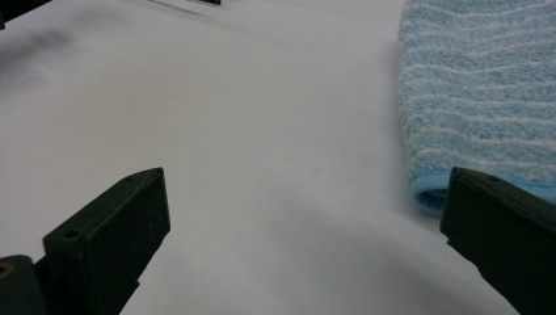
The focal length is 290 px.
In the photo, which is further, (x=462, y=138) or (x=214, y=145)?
(x=214, y=145)

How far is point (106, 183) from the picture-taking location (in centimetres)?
19.3

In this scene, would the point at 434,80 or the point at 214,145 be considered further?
the point at 214,145

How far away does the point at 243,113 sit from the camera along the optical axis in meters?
0.21

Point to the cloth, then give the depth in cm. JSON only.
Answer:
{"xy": [477, 99], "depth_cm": 14.5}

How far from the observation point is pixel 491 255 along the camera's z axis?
0.237 ft

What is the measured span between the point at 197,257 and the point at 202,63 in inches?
7.19

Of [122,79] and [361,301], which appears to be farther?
[122,79]

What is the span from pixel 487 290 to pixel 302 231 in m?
0.08

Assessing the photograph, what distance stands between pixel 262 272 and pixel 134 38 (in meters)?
0.32

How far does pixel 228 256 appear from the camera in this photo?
0.465ft

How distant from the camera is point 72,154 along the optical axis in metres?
0.22

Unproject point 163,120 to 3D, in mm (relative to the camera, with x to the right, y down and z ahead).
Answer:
(-90, -29, 223)

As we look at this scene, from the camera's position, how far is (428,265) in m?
0.12

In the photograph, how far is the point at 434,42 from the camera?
0.17 metres

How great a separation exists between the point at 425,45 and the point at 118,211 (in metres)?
0.18

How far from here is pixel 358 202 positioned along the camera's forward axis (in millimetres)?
145

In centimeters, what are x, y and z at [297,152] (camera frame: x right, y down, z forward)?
(1.2, -0.3, 17.4)
